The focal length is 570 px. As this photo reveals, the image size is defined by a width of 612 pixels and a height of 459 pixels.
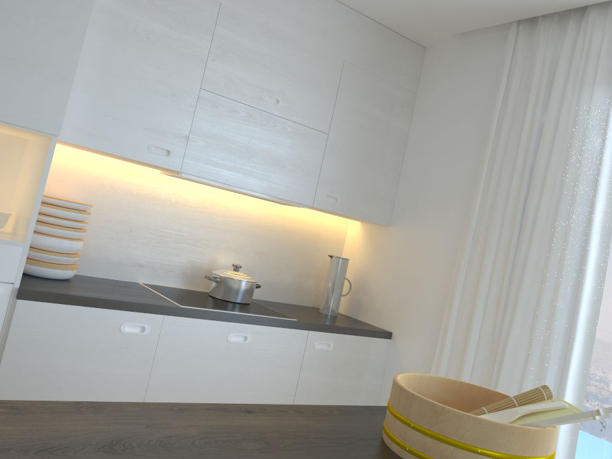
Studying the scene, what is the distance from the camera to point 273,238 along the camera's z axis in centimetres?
352

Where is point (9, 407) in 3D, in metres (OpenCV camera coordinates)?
(-0.54, 0.32, 1.07)

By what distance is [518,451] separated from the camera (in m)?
1.20

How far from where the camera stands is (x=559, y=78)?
2688 millimetres

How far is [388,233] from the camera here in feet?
11.6

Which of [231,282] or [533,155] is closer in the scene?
[533,155]

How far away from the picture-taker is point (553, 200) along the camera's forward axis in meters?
2.60

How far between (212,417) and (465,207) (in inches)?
85.8

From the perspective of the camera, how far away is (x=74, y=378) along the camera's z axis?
2.36m

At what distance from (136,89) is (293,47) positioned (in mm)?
896

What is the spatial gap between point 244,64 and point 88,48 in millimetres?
762

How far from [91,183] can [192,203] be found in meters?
0.56

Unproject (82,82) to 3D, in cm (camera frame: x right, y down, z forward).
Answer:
(-96, -63, 242)

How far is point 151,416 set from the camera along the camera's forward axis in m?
1.19

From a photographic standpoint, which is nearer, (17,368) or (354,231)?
(17,368)

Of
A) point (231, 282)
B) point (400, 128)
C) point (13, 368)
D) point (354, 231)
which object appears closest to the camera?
point (13, 368)

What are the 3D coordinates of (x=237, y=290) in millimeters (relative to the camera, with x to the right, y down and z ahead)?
(-365, 321, 3093)

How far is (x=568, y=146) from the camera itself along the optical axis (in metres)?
2.60

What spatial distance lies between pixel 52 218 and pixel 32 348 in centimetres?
58

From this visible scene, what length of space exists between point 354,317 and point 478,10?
1.93 meters

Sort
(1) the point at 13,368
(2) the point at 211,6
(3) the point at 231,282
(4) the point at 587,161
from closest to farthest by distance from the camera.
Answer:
(1) the point at 13,368, (4) the point at 587,161, (2) the point at 211,6, (3) the point at 231,282

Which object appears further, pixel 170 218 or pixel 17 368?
pixel 170 218

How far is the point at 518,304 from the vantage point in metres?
2.61
